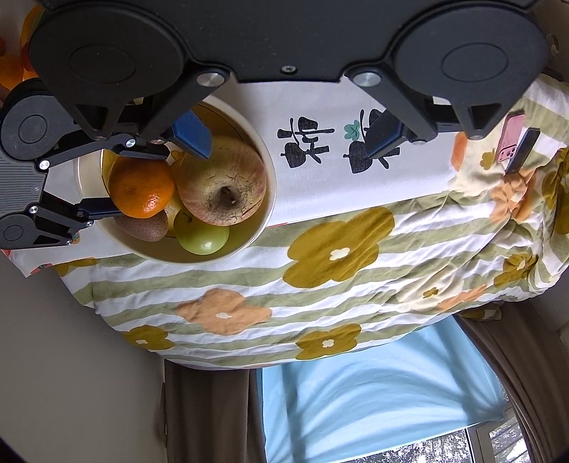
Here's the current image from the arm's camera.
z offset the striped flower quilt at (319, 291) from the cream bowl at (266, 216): 0.479 metres
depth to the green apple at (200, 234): 0.237 metres
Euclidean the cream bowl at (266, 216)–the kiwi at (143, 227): 0.125 metres
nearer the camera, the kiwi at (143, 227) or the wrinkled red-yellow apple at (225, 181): the wrinkled red-yellow apple
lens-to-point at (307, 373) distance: 1.286 metres
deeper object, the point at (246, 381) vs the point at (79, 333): the point at (246, 381)
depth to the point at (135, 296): 0.673 metres
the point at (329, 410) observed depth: 1.108 metres
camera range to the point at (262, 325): 0.839 metres
